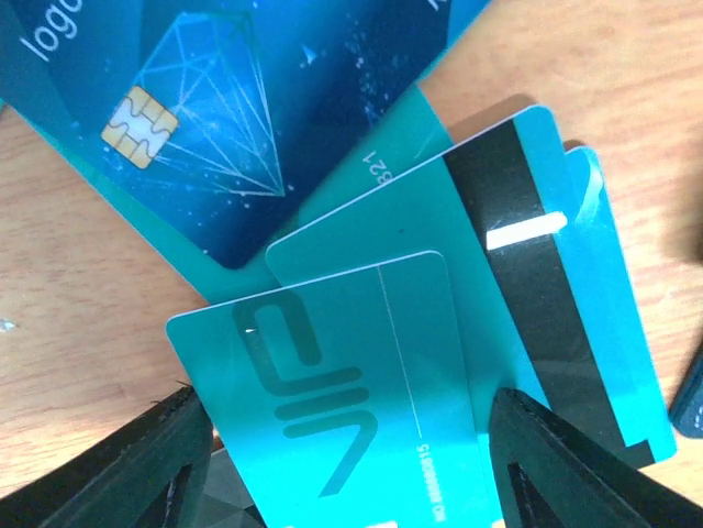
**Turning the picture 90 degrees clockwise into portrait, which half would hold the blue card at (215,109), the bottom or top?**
top

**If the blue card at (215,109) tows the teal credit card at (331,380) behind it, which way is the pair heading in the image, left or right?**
left

